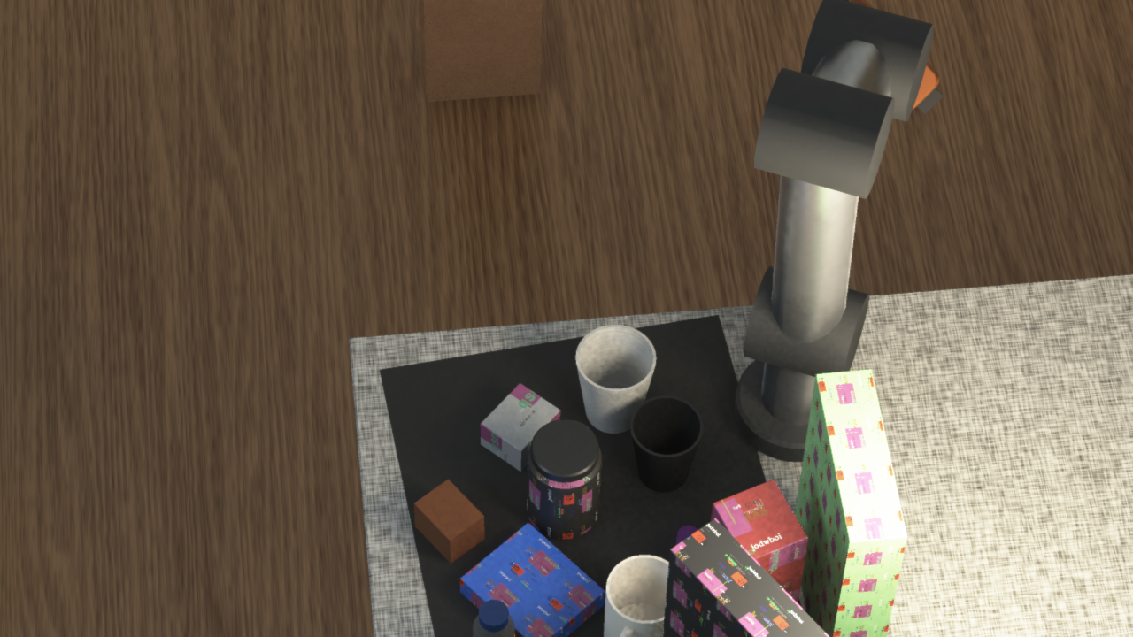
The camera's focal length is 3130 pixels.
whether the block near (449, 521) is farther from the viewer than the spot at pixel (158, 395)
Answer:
No.
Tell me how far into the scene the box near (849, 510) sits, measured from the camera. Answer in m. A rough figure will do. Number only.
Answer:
3.0
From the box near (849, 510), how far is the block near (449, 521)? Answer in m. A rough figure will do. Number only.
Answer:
0.5
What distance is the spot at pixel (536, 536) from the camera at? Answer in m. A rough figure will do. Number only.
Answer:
3.3
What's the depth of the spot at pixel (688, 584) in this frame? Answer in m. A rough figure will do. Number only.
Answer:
2.9
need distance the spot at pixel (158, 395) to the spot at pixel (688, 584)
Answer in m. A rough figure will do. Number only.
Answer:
1.6
